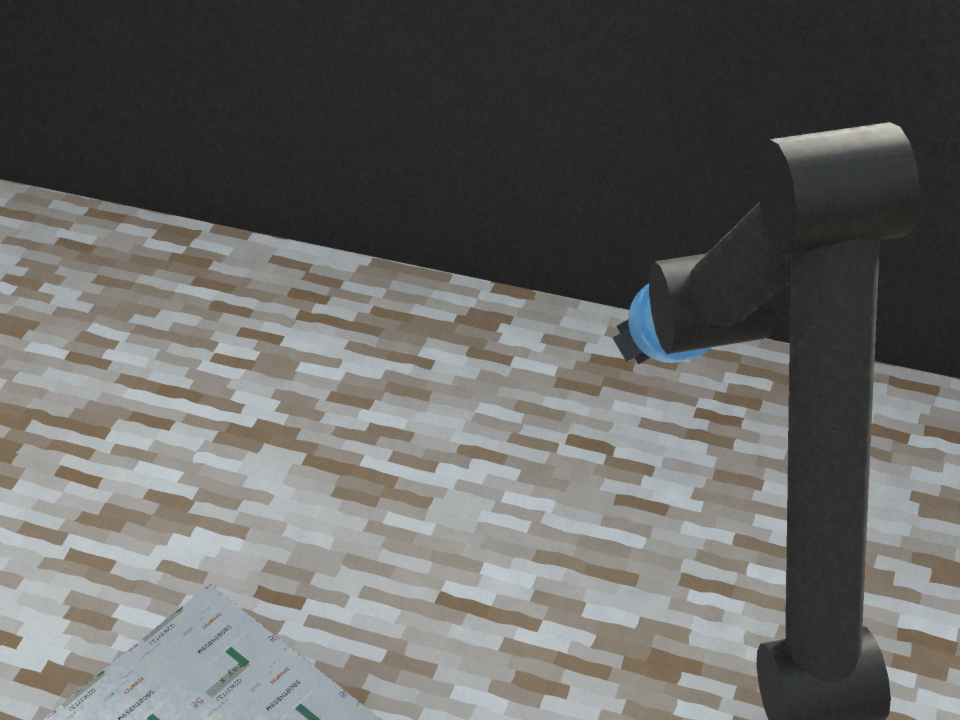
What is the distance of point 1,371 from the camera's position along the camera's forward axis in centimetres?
135.3

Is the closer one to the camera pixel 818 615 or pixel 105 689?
pixel 818 615

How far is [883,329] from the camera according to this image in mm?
1299

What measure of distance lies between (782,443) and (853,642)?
39.6 centimetres

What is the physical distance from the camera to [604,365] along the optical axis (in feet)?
4.374

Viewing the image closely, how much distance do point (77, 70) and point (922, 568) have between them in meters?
0.860

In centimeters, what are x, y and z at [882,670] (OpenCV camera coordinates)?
(23.4, 18.0, 89.0)

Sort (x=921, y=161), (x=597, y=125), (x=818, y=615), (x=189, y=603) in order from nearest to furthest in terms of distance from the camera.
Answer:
(x=818, y=615) < (x=189, y=603) < (x=921, y=161) < (x=597, y=125)

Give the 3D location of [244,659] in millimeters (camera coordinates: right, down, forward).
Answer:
(-163, 207, 1061)

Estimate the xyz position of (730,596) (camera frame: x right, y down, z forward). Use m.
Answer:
(0.188, 0.178, 1.154)

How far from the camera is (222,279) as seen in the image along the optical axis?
1.431m

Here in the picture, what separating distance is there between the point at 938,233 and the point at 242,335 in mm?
603

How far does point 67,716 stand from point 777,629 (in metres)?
0.508

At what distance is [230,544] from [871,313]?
1.982 ft

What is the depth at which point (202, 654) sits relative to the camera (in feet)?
3.493

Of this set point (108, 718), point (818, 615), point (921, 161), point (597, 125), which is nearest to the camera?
point (818, 615)

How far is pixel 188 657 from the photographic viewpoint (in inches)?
41.86

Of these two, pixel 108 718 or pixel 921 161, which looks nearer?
pixel 108 718

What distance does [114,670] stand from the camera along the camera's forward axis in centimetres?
105.8

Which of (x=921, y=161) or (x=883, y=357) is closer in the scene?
(x=921, y=161)

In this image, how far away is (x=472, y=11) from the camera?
3.998 feet

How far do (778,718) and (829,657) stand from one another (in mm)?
56

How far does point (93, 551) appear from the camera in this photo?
1.205 metres
